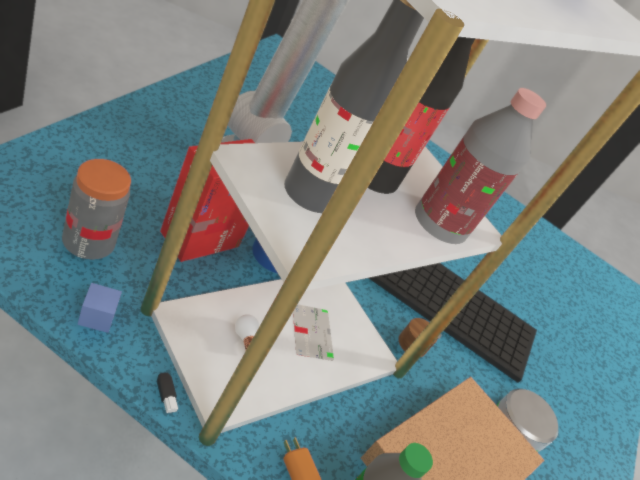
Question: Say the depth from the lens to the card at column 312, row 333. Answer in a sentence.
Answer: In camera coordinates, the card at column 312, row 333 has a depth of 34.8 inches.

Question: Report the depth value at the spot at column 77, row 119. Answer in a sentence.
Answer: The distance between the camera and the spot at column 77, row 119 comes out to 39.9 inches.

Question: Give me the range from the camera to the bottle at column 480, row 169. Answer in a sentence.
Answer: Measured from the camera, the bottle at column 480, row 169 is 25.0 inches away.

